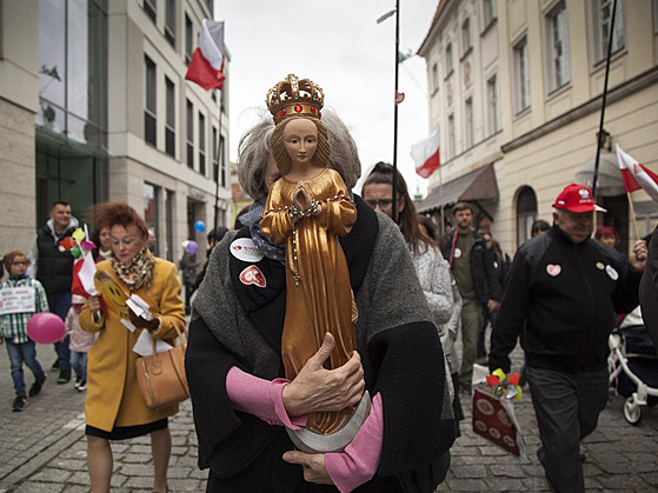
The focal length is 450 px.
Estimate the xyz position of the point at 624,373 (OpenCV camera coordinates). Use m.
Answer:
(3.01, 1.30, 4.75)

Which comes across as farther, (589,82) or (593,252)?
(589,82)

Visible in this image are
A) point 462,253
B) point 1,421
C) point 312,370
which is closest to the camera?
point 312,370

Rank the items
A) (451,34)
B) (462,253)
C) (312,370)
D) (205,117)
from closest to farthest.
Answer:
(312,370) → (462,253) → (451,34) → (205,117)

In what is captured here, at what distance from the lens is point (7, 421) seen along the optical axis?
4.20m

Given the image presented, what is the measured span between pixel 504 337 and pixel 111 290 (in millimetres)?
2650

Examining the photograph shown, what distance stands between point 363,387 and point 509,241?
43.0ft

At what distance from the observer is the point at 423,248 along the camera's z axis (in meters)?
3.00

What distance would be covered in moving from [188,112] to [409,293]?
19.5m

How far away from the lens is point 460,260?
5.64 meters

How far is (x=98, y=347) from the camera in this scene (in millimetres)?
2921

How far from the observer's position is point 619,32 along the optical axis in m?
5.76

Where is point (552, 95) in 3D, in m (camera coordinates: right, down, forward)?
(4.21, -2.84, 8.73)

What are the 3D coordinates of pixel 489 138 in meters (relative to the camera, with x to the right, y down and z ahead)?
(5.03, -3.41, 14.52)

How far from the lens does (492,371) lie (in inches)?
128

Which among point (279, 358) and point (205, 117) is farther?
point (205, 117)

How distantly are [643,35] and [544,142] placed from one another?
550 cm

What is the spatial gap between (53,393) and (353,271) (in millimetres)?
5315

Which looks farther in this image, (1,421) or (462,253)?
(462,253)

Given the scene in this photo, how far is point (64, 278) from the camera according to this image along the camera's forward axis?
5.74 m

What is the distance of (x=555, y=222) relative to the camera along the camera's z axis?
10.6 feet

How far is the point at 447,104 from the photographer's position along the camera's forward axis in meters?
15.7

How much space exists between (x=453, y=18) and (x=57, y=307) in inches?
343
